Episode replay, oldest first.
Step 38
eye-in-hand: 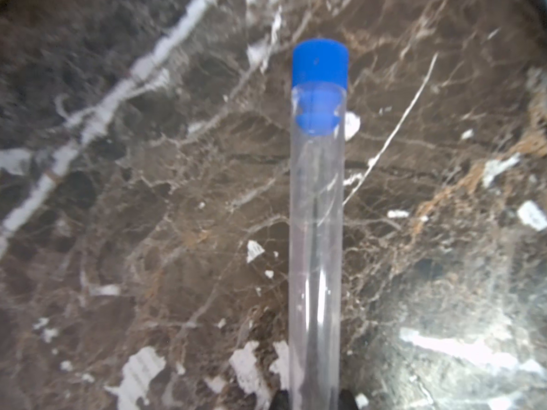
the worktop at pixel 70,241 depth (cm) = 12.1
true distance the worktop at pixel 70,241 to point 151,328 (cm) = 4.1
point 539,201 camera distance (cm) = 9.5
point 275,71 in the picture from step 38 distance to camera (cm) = 11.1
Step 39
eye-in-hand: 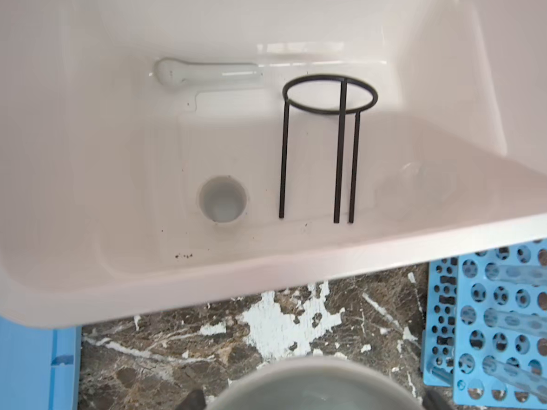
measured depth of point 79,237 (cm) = 19.3
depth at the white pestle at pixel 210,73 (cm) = 33.8
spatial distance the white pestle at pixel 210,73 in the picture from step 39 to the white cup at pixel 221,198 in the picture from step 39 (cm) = 13.3
